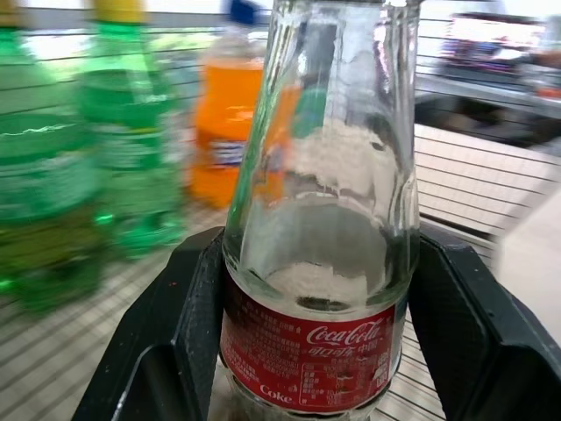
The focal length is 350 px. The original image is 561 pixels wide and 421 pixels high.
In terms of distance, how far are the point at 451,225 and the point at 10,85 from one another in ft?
1.09

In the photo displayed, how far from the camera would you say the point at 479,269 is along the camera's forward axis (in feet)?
0.23

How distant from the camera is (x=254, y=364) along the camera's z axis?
81 mm

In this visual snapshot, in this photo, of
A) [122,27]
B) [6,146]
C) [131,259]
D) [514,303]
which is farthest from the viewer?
[131,259]

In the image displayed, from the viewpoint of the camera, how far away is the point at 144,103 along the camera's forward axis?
0.632 feet

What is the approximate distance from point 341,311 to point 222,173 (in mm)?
226

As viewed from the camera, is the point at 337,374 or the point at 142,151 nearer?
the point at 337,374

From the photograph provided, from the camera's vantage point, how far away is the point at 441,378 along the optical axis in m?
0.07

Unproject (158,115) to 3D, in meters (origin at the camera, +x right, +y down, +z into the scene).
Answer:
(-0.073, -0.056, 0.200)

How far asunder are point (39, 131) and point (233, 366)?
0.467ft

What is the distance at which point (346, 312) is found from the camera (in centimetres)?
7.2

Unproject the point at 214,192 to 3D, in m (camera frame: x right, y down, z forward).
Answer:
(-0.059, -0.017, 0.296)

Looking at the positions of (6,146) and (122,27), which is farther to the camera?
(122,27)

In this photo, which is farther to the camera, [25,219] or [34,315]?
[34,315]

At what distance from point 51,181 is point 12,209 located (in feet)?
0.07

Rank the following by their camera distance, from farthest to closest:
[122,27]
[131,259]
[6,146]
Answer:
[131,259] > [122,27] > [6,146]

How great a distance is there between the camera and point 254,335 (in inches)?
3.11

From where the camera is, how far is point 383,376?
85mm

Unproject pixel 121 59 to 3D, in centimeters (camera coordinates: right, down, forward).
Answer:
(-8.7, -8.2, 18.4)

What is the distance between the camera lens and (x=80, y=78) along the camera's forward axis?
0.604ft

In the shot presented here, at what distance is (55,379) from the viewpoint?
171mm
